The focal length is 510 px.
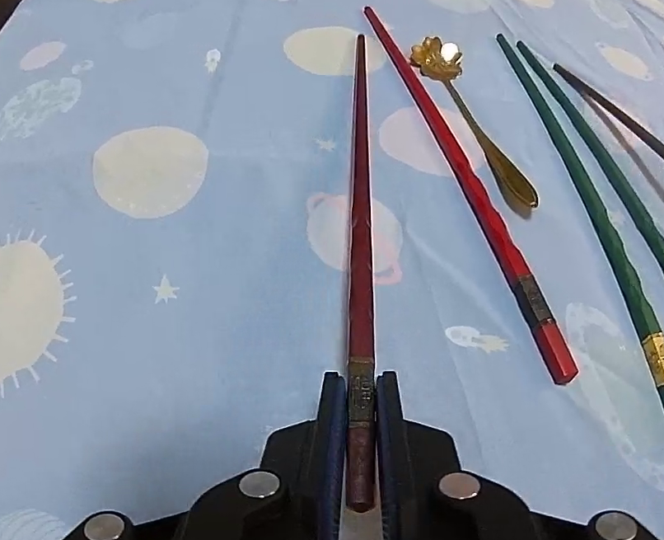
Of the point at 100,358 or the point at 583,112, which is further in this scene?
the point at 583,112

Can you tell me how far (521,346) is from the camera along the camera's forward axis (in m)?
0.159

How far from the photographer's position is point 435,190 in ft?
0.641

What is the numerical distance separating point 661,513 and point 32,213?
257mm

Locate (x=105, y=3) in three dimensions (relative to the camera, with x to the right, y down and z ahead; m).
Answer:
(-0.154, -0.176, 0.282)

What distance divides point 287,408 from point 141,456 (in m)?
0.047

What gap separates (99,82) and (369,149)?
0.146 meters

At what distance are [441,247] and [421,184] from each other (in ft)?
0.101

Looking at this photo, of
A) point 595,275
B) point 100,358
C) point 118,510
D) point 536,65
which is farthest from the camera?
point 536,65

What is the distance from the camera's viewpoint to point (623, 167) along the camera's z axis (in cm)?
21.1

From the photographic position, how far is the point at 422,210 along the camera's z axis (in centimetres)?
19.0

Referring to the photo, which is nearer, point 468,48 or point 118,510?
point 118,510

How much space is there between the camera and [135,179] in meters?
0.193

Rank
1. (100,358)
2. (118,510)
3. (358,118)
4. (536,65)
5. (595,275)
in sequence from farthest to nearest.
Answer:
(536,65) > (358,118) > (595,275) > (100,358) > (118,510)

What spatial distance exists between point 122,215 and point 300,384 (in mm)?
95

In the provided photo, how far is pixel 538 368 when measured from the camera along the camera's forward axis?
0.155 m

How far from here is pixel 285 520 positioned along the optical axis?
0.071 m

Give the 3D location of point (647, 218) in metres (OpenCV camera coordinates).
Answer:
(0.138, -0.022, 0.190)

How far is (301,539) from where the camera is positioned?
0.067m

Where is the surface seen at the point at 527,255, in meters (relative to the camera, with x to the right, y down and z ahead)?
(0.073, -0.005, 0.180)

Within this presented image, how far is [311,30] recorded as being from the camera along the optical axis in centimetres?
26.0

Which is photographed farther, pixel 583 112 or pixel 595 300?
pixel 583 112

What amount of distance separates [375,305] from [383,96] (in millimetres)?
112
